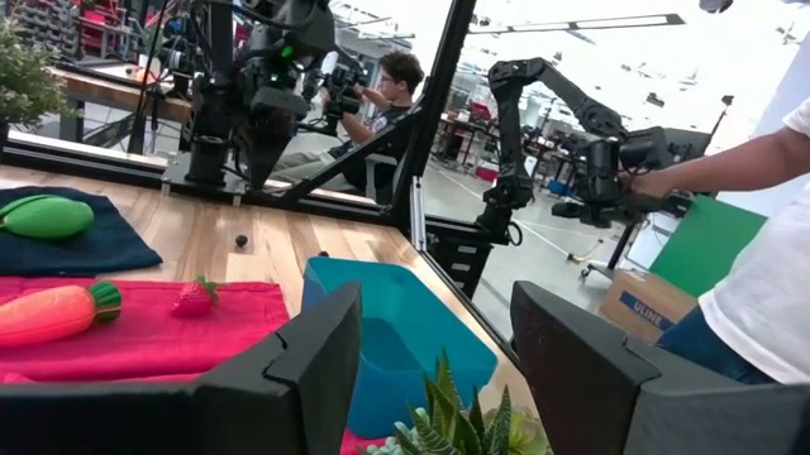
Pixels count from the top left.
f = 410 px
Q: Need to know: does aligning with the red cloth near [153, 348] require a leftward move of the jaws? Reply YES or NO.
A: YES.
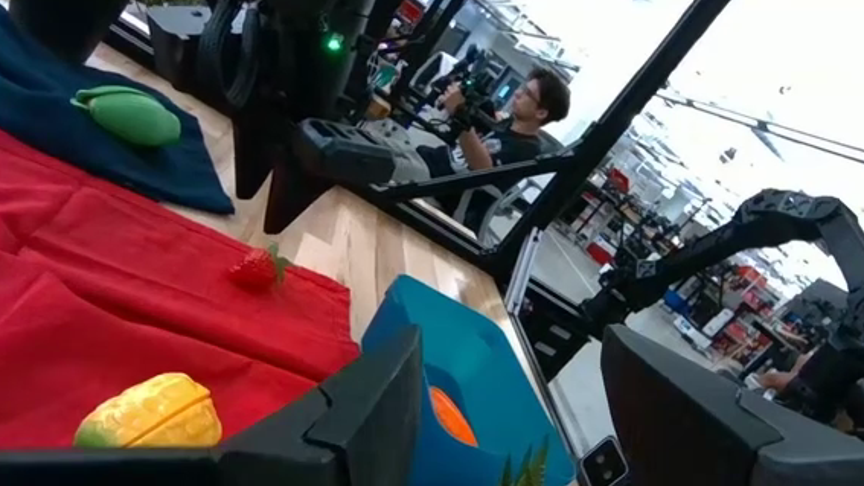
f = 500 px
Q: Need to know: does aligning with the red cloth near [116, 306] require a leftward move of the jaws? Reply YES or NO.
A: YES.
